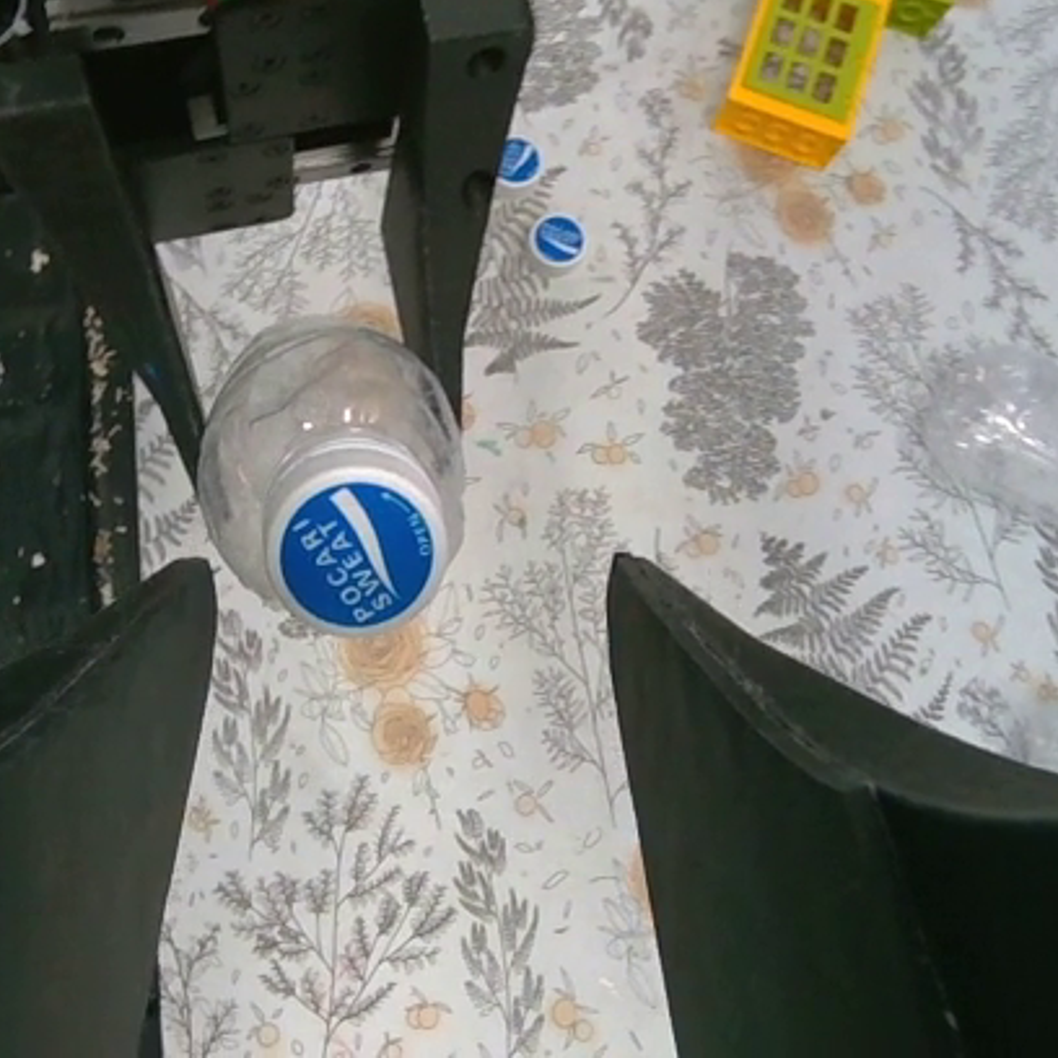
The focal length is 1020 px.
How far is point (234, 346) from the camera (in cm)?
50.0
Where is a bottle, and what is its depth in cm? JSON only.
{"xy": [1046, 442], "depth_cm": 50.8}
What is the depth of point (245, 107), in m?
0.217
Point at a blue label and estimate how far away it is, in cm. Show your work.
Location: (359, 551)
Opposite edges: (281, 556), (434, 556)
Size in the image = 434 − 281 = 153 px
Actual size ≈ 2.4 cm
Distance = focal length × actual size ÷ size in the image = 1020 × 2.4 ÷ 153 = 16.0 cm
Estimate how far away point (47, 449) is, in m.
0.492
